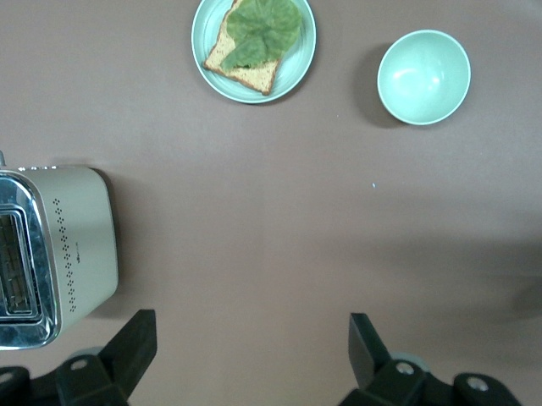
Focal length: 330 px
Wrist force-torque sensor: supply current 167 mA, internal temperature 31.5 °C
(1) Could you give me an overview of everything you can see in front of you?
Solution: I see a plain greyish-beige surface with a white and silver toaster on the left. At the top is a pale turquoise plate holding a slice of bread with a green leaf on it, and an empty bowl of a similar colour is at the upper right. My dark gripper fingers show along the bottom edge.
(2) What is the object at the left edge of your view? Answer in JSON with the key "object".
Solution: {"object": "toaster"}
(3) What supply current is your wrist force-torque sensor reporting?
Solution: My wrist force-torque sensor reports a supply current of 167 mA.
(4) What distance is the green bowl near (423, 76) from the camera at? In centimetres, please. Reply in plain English.
Solution: 51.9 cm or so.
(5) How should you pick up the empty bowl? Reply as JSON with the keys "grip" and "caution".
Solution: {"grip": "pinch the rim with one finger inside and one outside", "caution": "use gentle force and lift it level so it doesn't slip or crack"}
(6) Using depth, how far is the green bowl near (423, 76) from the surface at (330, 299)? In centimetres, please. Reply in plain English.
Solution: I'd say 40.7 cm.
